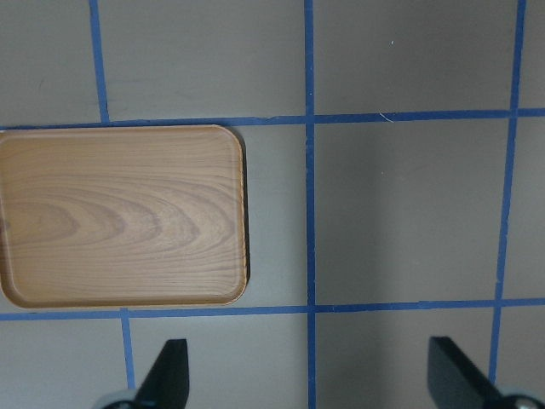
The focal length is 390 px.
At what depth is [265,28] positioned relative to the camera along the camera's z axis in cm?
45.2

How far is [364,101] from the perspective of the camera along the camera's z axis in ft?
1.53

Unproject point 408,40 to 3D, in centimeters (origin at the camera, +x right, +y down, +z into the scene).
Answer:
(15.4, -19.1, 45.4)

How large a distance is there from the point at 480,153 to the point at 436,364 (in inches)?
16.02

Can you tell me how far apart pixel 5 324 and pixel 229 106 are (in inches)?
15.99

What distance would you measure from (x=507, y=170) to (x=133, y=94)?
1.506 feet

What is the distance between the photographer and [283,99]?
0.47m

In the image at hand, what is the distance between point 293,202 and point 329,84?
5.74 inches

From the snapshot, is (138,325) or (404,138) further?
(138,325)

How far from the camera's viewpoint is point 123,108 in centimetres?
46.7

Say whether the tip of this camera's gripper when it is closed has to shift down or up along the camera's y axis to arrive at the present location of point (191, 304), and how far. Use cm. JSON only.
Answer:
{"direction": "down", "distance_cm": 6.9}

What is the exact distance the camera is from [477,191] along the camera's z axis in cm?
48.6

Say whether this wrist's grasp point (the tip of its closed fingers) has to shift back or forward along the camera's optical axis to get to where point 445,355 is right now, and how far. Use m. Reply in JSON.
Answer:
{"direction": "back", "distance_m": 0.029}

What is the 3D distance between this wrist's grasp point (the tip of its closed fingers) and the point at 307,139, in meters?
0.34

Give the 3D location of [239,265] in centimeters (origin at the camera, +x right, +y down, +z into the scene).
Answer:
(-4.4, 7.5, 49.9)

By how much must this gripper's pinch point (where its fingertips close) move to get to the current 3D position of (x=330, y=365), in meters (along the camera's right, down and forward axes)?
(0.062, 0.156, 0.367)

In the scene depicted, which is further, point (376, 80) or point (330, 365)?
point (330, 365)

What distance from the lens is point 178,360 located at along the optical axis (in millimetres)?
134

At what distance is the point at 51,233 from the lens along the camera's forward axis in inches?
19.36

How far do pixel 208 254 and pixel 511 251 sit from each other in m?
0.38

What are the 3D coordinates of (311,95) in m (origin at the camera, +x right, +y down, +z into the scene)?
(0.043, -0.131, 0.465)

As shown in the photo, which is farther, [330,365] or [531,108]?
[330,365]

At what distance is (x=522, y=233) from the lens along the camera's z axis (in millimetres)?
496

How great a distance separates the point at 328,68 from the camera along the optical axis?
460 millimetres

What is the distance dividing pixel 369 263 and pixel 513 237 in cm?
18.5
